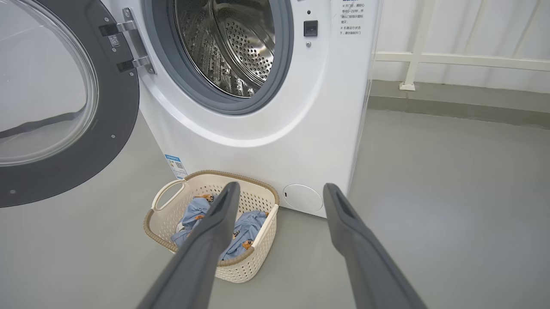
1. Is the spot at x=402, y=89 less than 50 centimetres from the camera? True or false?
false
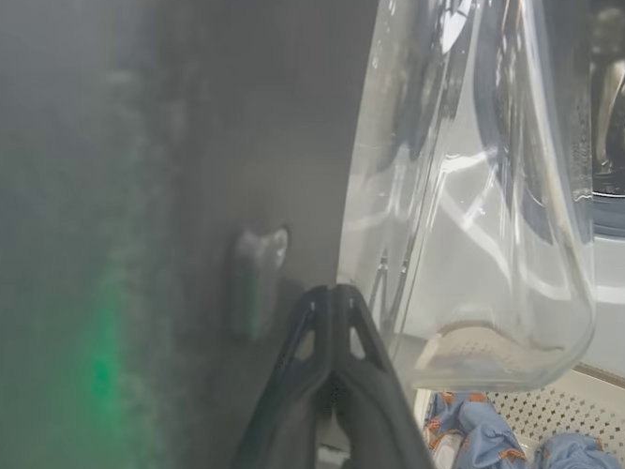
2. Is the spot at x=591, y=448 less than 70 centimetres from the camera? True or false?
true
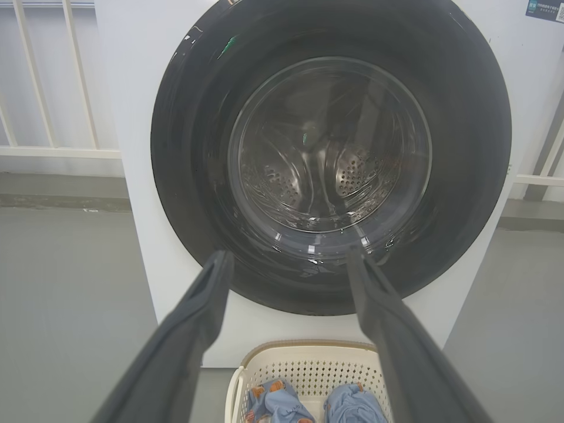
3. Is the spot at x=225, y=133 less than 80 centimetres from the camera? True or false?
true
